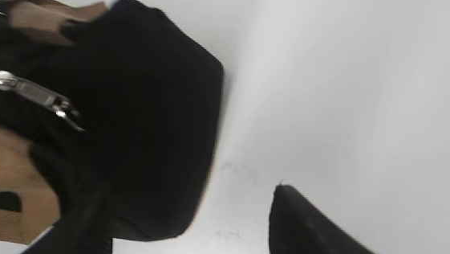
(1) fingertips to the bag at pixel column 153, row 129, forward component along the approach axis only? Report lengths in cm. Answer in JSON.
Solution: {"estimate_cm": 12.9}
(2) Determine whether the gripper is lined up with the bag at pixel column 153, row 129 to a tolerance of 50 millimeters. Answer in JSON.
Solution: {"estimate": true}
